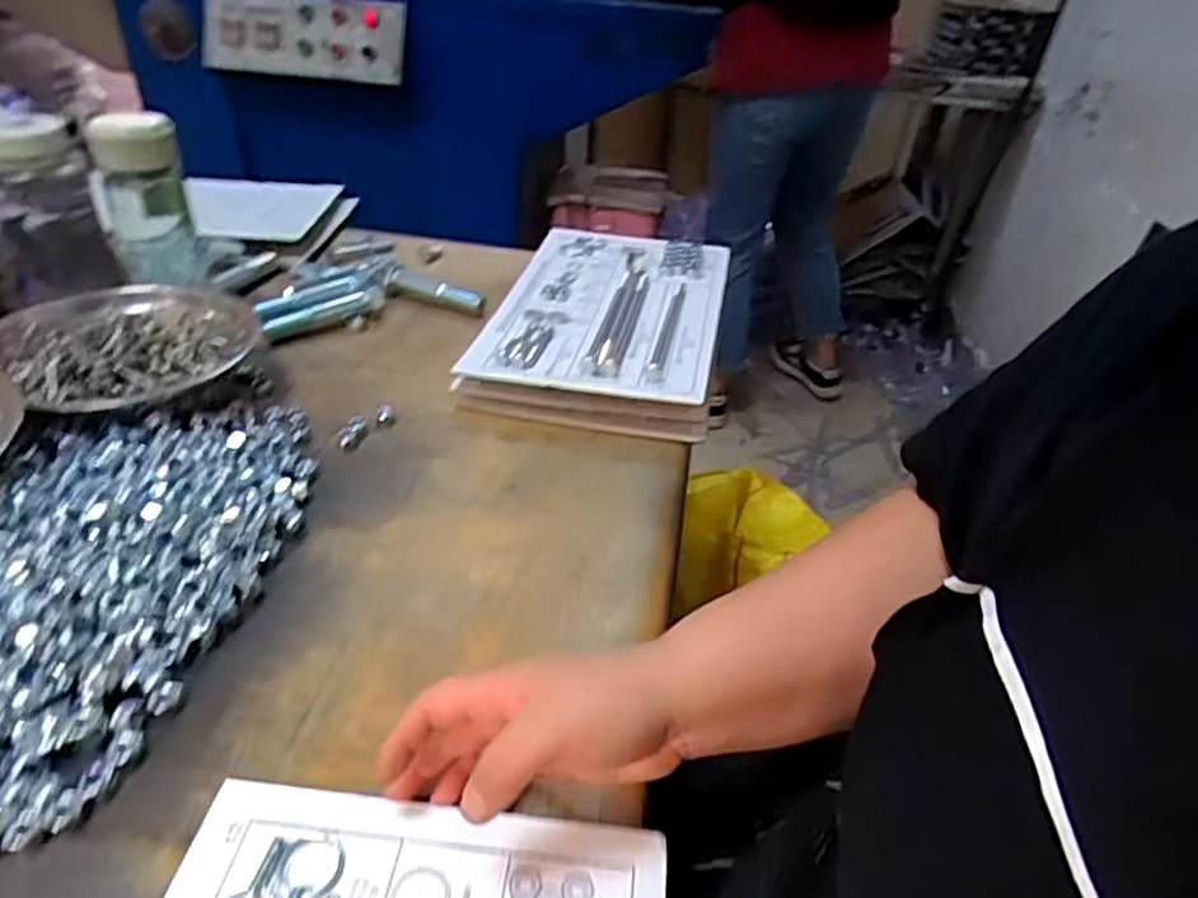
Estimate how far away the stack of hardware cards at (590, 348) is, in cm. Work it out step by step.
Edges: (451, 370), (708, 405)
Actual size: about 27.6 cm
Size in the image = sqrt((708 - 451)^2 + (405 - 370)^2) = 259 px
Focal length: about 780 px
Depth = focal length * actual size / size in the image = 780 * 27.6 / 259 = 83.1 cm
